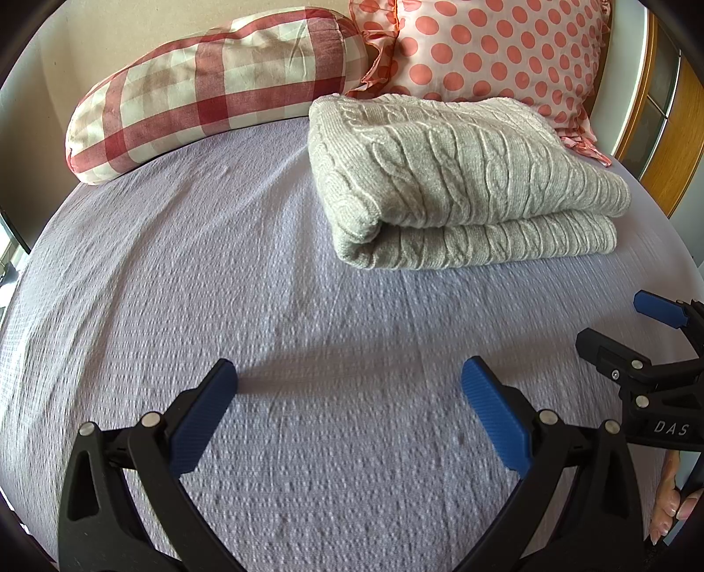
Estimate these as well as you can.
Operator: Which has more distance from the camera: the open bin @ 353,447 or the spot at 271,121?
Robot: I can't find the open bin in this picture.
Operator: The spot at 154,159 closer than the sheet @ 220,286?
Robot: no
